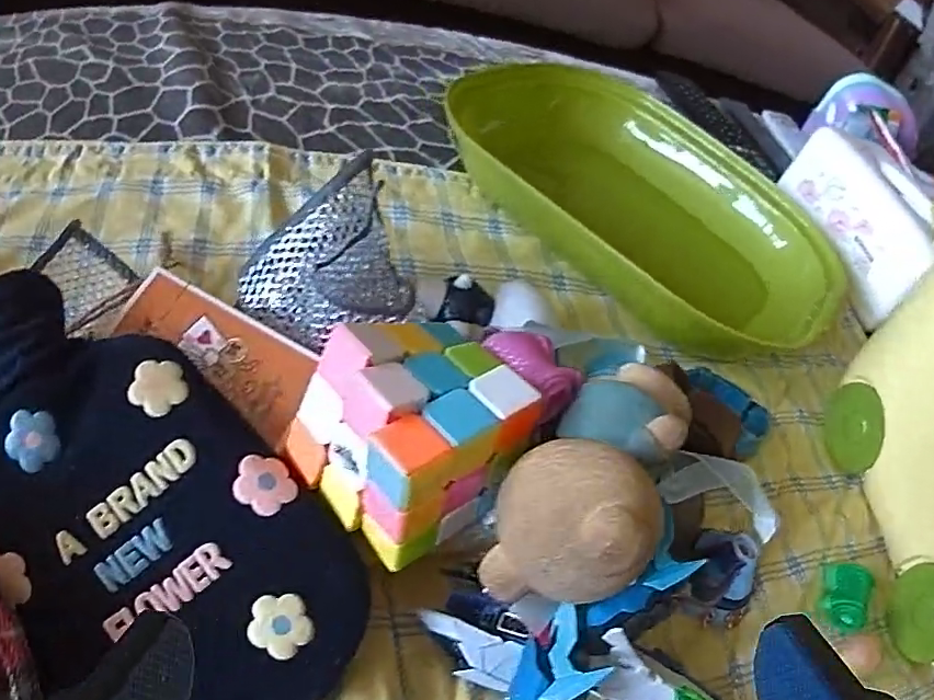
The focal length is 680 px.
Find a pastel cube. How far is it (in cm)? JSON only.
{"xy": [383, 393], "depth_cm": 19.3}
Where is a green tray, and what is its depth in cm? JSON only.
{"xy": [627, 191], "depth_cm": 46.2}
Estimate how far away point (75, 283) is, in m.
0.25
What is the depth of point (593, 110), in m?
0.47
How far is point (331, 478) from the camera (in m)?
0.22
